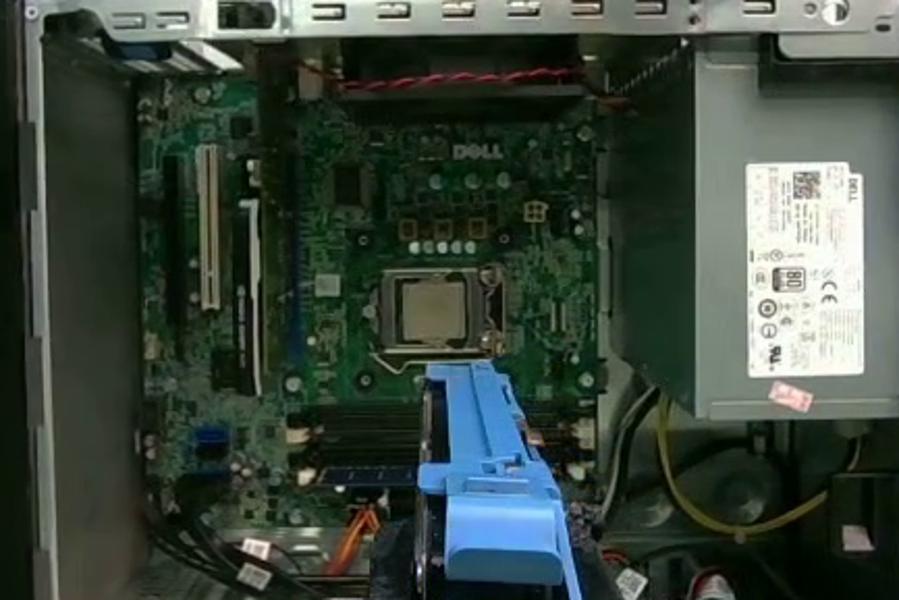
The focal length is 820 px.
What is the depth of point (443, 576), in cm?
13.2
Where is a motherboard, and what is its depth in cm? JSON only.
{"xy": [333, 250], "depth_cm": 43.7}
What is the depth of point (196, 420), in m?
0.439
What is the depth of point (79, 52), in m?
0.344
